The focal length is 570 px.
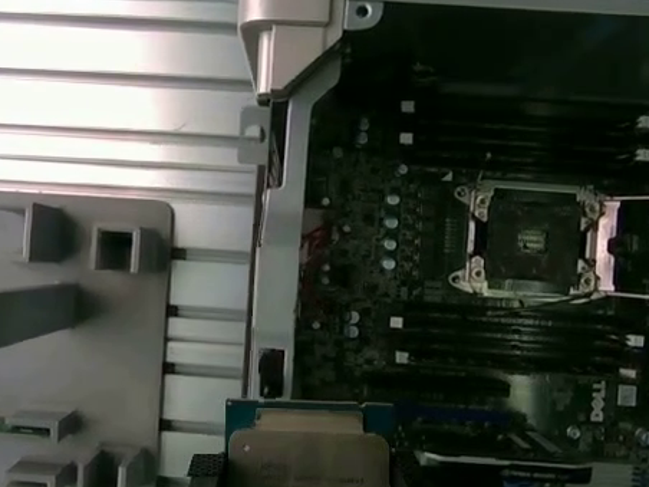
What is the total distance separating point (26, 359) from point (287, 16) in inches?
11.65

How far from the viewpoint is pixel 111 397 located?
0.377m

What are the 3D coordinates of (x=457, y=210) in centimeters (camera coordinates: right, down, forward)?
(8.5, -2.1, 37.6)

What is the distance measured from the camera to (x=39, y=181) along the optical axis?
1.264ft

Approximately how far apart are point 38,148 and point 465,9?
30.1cm

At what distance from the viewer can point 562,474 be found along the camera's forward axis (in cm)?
30.7

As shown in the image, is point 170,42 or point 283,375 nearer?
point 283,375

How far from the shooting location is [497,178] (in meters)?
0.378

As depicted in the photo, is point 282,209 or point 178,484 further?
point 178,484

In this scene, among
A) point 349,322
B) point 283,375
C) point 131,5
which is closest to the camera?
point 283,375

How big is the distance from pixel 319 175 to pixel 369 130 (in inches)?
1.71

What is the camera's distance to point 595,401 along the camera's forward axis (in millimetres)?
379

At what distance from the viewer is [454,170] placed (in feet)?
1.236

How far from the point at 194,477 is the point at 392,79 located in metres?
0.274

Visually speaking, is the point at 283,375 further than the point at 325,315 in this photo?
No

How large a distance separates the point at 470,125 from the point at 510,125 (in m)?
0.026

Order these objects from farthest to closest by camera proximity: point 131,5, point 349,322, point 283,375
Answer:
point 131,5, point 349,322, point 283,375

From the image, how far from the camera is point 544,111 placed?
0.380m

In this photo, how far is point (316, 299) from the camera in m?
0.366

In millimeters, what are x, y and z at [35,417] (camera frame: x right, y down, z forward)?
(-191, 115, 357)

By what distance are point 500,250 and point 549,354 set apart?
7.3 cm

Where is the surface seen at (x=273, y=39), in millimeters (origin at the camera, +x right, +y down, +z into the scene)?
(-20, -81, 226)

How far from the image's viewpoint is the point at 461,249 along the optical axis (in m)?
0.376
